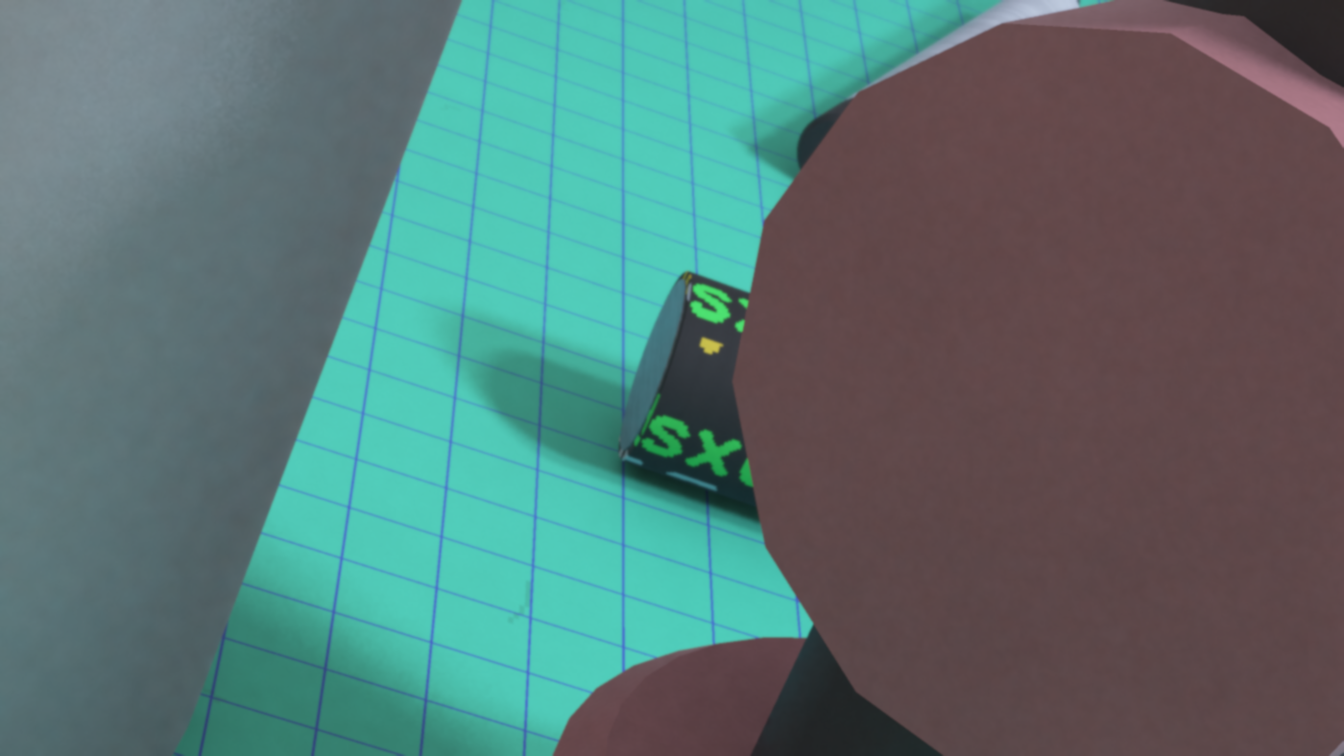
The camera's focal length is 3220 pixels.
Of the spot at (652, 59) and the spot at (1152, 615), the camera is closer to the spot at (1152, 615).
Of the spot at (184, 421) and the spot at (647, 274), the camera is closer to the spot at (184, 421).
Of the spot at (1044, 8) and the spot at (174, 594), the camera is closer to the spot at (174, 594).
The z-distance from the camera to the spot at (645, 304) is 461 millimetres.
